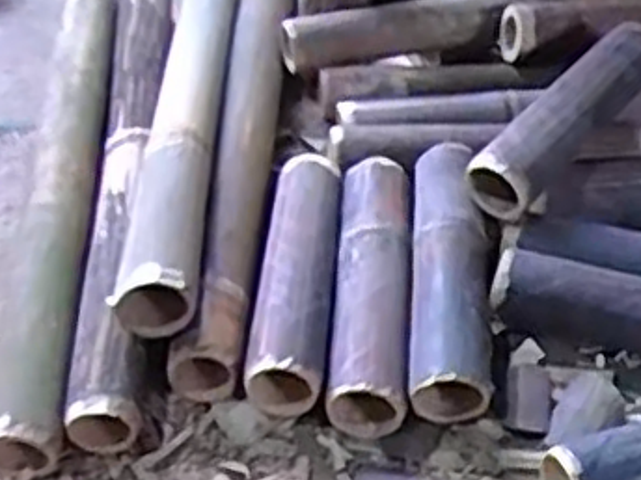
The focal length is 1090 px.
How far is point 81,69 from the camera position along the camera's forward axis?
1.06 m

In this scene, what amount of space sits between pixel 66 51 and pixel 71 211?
24.1cm

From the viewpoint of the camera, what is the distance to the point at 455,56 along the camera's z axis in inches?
43.82

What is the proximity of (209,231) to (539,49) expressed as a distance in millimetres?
379

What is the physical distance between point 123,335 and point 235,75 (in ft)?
1.09

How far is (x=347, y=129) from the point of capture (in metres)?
0.99

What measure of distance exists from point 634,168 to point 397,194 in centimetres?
21.1

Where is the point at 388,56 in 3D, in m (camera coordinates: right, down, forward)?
(0.067, -0.181, 1.082)

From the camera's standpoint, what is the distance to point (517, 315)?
0.84 m

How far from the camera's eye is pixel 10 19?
121.0 centimetres

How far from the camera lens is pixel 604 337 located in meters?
0.84

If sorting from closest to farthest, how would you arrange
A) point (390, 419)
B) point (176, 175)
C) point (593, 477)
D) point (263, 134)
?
point (593, 477), point (390, 419), point (176, 175), point (263, 134)

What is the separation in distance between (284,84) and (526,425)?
1.462 feet

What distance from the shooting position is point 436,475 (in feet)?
2.56

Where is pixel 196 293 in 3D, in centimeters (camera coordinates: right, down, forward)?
(-9.1, 3.9, 80.3)

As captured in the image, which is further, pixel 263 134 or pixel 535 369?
pixel 263 134

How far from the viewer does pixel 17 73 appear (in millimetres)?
1164

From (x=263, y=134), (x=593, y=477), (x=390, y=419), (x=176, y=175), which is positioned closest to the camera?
(x=593, y=477)

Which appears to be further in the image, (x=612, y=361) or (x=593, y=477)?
(x=612, y=361)

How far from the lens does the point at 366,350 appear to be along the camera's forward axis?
31.35 inches

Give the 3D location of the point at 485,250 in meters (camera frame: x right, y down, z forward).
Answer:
(0.132, 0.008, 0.873)

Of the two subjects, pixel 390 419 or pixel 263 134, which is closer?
pixel 390 419

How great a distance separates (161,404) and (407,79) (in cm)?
42.5
